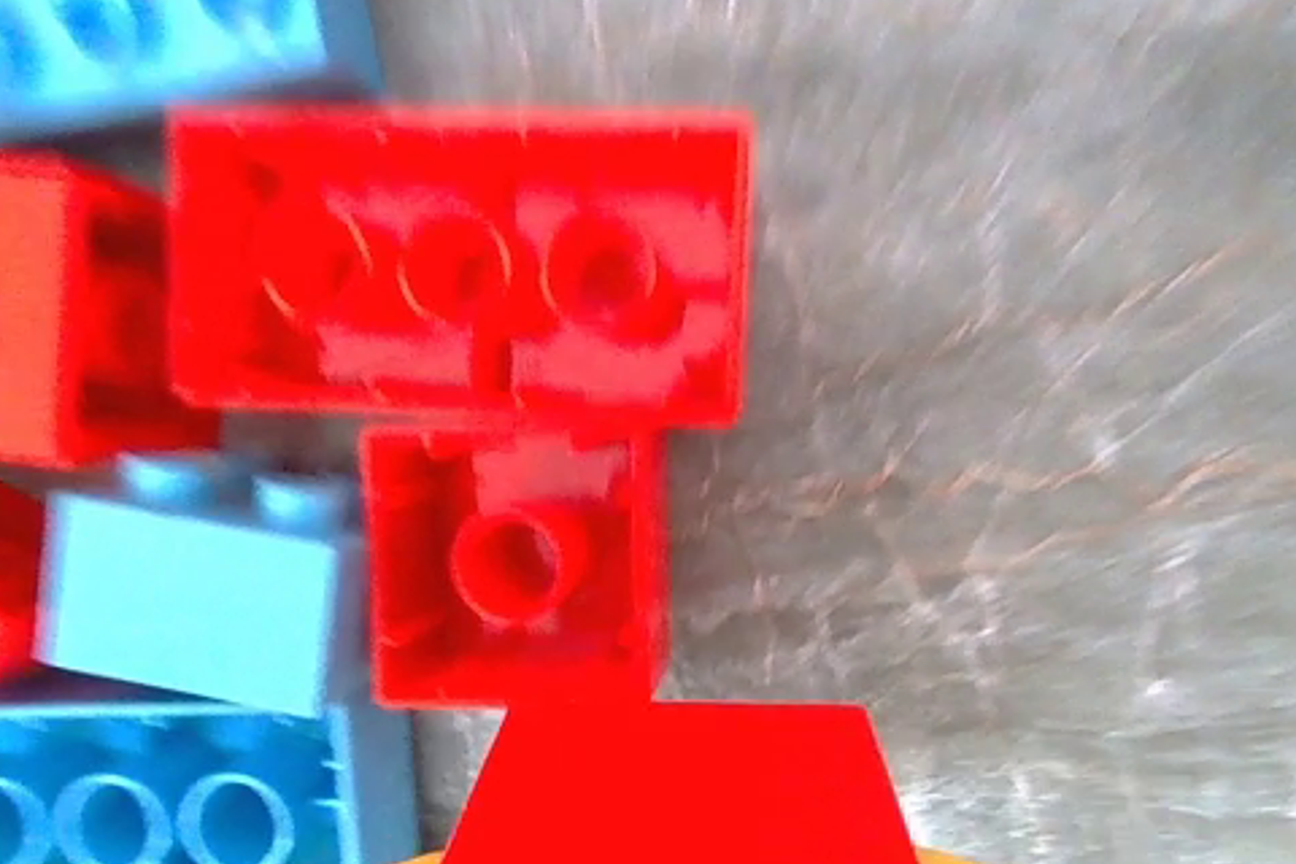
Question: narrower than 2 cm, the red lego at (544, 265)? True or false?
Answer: false

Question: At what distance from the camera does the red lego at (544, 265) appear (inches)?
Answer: 4.5 in

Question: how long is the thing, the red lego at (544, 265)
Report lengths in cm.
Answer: 6.2 cm

